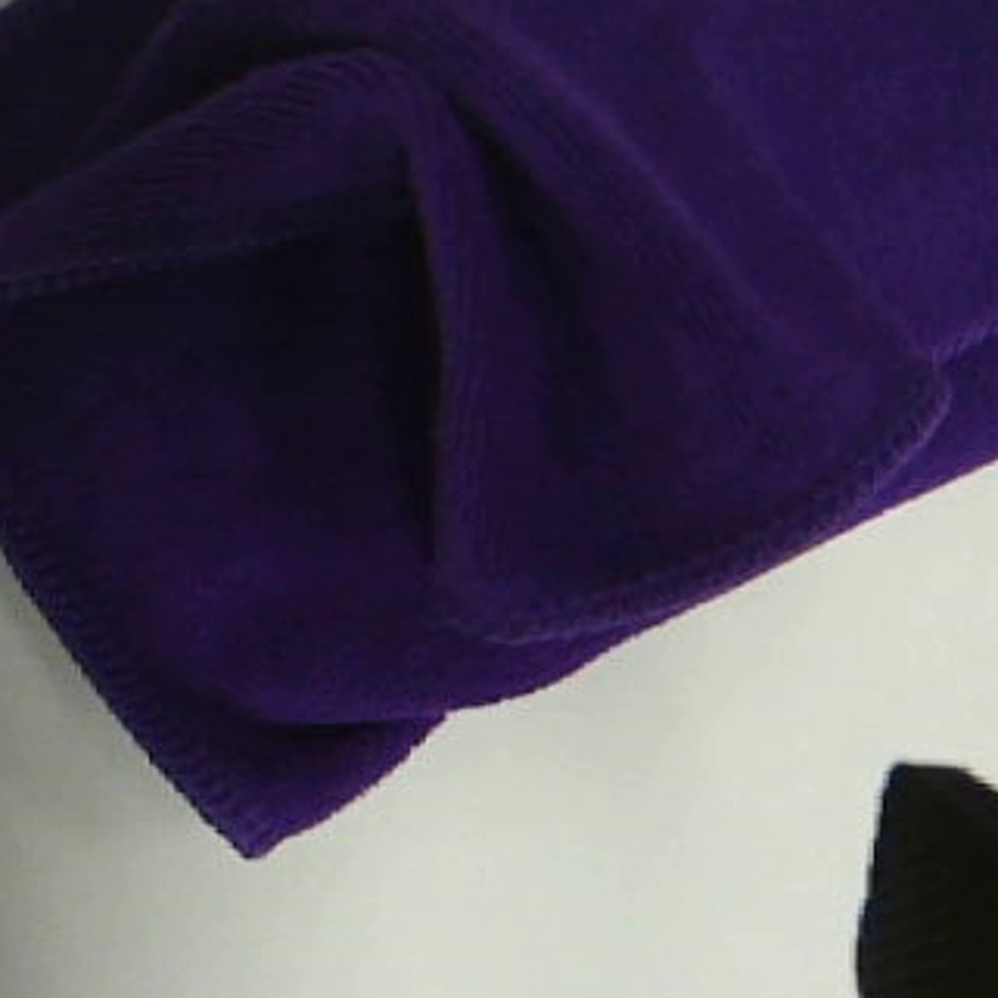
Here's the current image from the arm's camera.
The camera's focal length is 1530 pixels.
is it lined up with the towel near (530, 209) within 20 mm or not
Nope
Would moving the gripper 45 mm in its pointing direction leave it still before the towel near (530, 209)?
Yep
